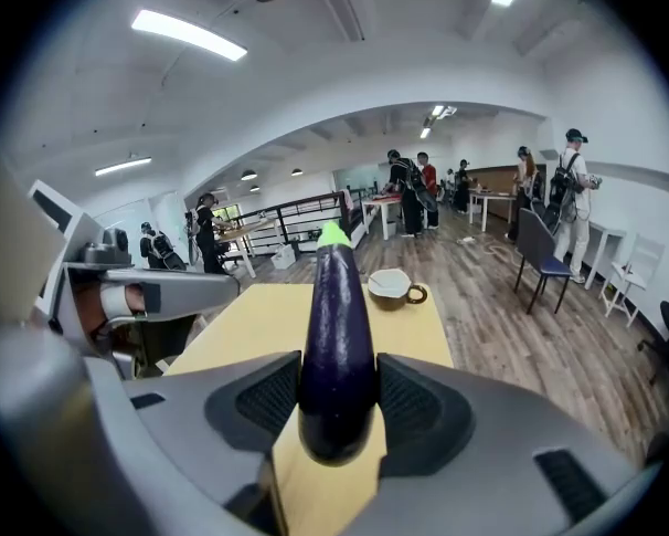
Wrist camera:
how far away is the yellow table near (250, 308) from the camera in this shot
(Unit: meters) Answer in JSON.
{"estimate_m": 0.48}
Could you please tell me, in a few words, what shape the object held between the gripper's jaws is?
Long and rounded
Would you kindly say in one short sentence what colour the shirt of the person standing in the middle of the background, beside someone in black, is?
The shirt is red.
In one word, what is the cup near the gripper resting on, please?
Table
